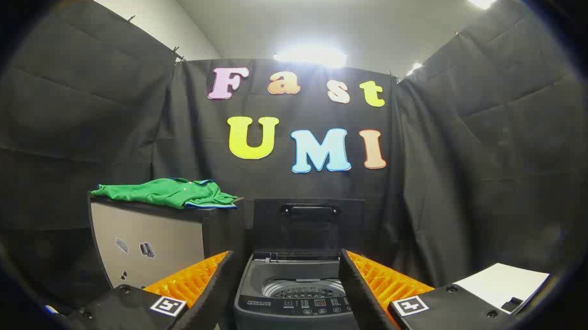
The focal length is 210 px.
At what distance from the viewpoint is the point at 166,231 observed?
355 mm

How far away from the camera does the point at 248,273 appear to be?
1.650 feet

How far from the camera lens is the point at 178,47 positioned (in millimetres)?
1358

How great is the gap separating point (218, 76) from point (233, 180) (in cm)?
87.9

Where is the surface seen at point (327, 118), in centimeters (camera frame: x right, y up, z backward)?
(22.2, 35.9, -135.9)

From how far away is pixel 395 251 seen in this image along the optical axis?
1181 mm

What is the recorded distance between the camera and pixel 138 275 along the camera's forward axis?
1.097 feet

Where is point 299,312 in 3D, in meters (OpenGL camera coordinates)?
(0.011, -0.348, -0.330)

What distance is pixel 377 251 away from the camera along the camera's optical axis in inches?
46.82

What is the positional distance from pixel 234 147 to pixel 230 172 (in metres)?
0.181

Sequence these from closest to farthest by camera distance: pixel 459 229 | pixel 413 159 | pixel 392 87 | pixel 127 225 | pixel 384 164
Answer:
1. pixel 127 225
2. pixel 459 229
3. pixel 413 159
4. pixel 384 164
5. pixel 392 87

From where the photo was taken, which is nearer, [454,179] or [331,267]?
[331,267]

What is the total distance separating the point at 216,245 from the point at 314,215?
32.3 cm

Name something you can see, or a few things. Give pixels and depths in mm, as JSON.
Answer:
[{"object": "cabinet", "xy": [158, 246], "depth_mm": 351}, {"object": "green clothes", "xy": [164, 192], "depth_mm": 380}, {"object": "grey top-loading washing machine", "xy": [293, 323], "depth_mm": 307}]

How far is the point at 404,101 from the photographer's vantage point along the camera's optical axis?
1.385 metres

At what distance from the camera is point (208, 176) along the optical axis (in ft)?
3.913

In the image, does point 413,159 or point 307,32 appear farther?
point 307,32

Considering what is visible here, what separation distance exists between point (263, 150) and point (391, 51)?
2685 millimetres
